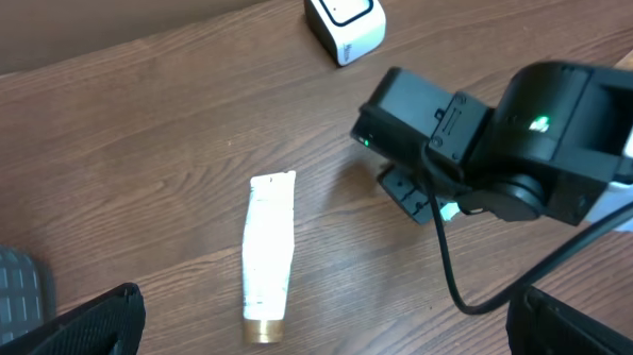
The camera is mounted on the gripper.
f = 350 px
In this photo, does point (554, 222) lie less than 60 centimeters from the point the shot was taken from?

Yes

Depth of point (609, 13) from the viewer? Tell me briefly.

The range from the camera to point (609, 13) is 57.7 centimeters.

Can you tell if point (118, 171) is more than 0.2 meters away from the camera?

Yes

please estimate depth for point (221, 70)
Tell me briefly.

In camera coordinates, point (221, 70) has a depth of 55.7 centimeters.

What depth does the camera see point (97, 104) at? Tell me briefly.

Looking through the camera, point (97, 104) is about 54.4 centimeters away.

